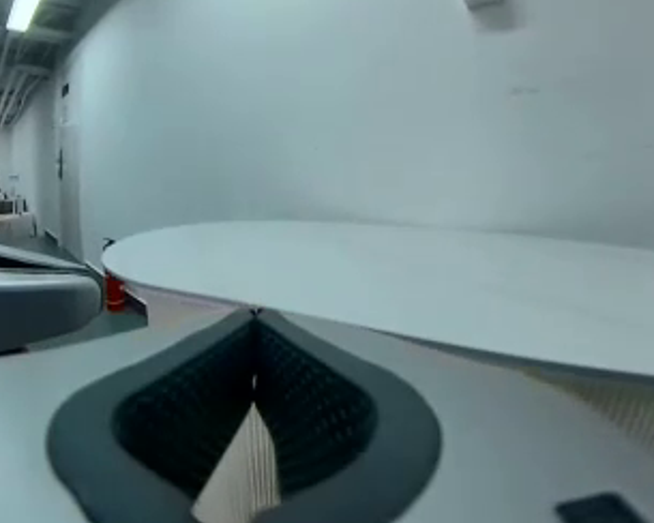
The spot at (483, 144) is how far from the camera?
=> 0.71 meters
Give me the difference in range between the spot at (159, 215) and the spot at (174, 106), the first being farther.
=> 0.27 meters
quick check: the spot at (61, 249) or the spot at (114, 161) closer to cam?
=> the spot at (114, 161)
Estimate how far from the lens the spot at (477, 320) is.
=> 0.38 meters
